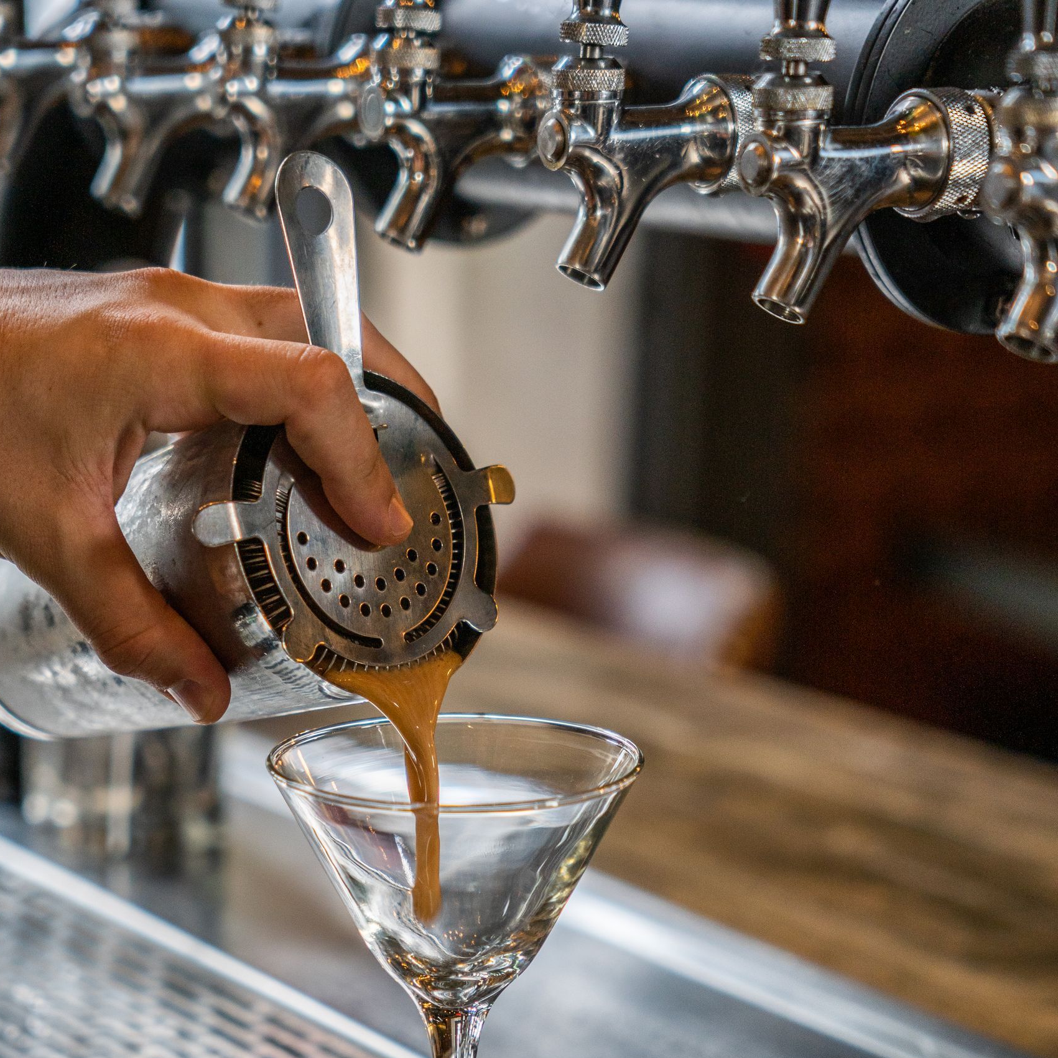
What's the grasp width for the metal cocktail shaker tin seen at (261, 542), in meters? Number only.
0.080
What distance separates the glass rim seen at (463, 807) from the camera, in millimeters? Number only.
731
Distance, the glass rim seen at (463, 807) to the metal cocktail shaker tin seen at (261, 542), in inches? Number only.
3.4
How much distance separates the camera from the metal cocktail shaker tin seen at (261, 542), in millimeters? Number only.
743
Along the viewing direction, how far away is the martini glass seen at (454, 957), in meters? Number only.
0.765
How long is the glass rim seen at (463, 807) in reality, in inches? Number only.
3.9
